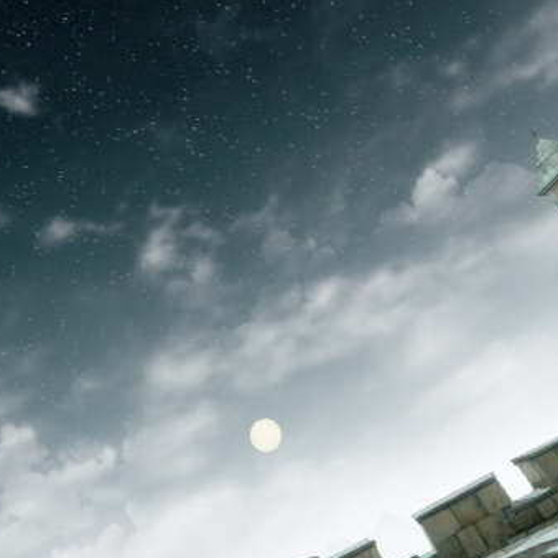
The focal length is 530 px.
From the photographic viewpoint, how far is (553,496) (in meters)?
13.6

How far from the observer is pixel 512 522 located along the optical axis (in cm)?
1356

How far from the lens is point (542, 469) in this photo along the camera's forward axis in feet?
45.9

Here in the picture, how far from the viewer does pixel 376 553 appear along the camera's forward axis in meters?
13.8

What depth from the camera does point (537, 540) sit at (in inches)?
465

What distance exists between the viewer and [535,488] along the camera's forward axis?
1420cm

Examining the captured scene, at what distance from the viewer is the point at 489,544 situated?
44.8 ft
